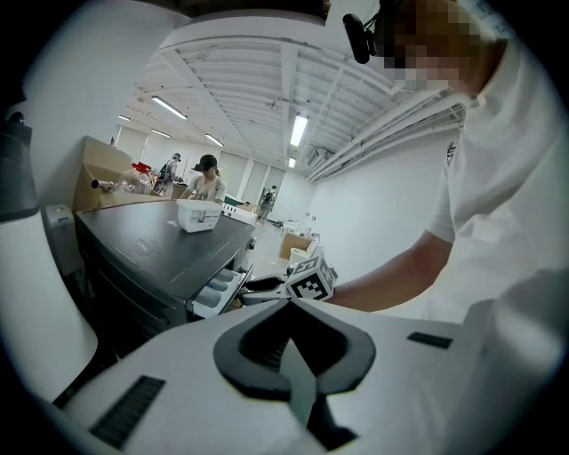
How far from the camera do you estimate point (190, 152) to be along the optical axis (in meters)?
4.485

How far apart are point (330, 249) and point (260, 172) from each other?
3.667 metres

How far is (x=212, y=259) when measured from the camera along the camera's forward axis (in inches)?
12.39

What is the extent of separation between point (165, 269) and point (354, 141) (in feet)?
7.900

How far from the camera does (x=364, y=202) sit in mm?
1936

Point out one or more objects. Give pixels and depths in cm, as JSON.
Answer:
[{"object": "cap", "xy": [209, 161], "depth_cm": 123.4}]

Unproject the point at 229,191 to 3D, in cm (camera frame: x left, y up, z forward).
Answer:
(213.0, 141.2, 485.5)

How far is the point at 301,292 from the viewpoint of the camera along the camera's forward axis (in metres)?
0.223

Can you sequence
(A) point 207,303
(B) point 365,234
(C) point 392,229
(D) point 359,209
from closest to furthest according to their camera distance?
(A) point 207,303 < (C) point 392,229 < (B) point 365,234 < (D) point 359,209

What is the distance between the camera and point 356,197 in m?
2.181

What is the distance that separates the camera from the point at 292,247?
3085 millimetres

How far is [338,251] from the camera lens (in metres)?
2.257

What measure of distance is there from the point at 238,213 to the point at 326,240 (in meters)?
2.289

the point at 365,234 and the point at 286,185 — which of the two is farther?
the point at 286,185

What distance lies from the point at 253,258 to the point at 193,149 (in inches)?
210.21

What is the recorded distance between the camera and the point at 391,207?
4.347 ft

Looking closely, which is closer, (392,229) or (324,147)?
(392,229)

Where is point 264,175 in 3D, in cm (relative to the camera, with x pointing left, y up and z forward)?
(75.1, 191.7, 465.8)
